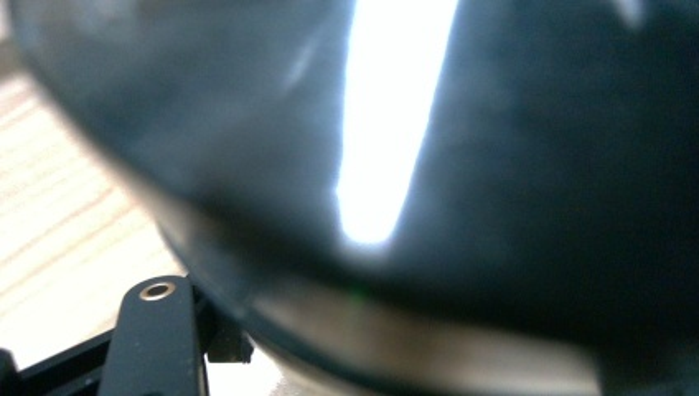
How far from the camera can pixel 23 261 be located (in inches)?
5.49

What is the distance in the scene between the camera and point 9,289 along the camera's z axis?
0.133m

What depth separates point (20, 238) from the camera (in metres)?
0.144

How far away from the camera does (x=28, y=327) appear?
0.405 ft

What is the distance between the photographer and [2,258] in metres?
0.140
